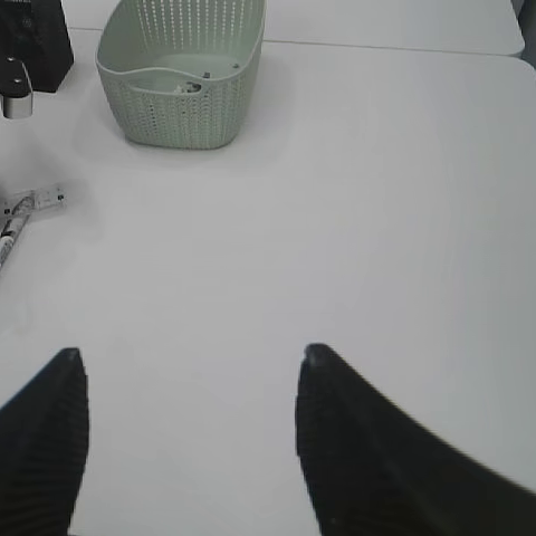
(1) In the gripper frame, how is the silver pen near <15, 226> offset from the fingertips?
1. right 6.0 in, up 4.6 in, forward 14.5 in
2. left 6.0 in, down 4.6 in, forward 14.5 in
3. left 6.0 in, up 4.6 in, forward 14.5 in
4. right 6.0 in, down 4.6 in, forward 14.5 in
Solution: 2
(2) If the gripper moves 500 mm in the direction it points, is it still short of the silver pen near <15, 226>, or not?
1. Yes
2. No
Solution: 2
